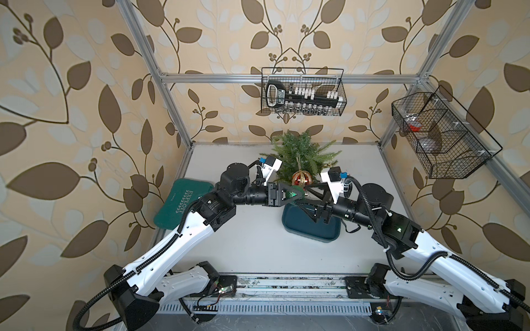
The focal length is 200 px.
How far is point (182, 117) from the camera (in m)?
1.132
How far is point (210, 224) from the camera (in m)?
0.466
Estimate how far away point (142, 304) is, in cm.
39.2
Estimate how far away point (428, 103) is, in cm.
86.2
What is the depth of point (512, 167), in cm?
58.9
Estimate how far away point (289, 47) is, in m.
0.852
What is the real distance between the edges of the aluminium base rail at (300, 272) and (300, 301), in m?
0.093
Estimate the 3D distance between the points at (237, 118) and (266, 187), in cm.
67.0
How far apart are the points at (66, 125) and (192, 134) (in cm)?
68.4
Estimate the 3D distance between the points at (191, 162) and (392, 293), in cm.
106.7
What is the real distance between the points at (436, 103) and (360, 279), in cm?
75.5
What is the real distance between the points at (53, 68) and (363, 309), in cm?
116.8
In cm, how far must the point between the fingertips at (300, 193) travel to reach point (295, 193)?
3.8
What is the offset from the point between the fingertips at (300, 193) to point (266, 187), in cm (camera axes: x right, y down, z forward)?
-10.1, -2.2, -4.0
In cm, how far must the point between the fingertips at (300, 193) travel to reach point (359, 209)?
17.1
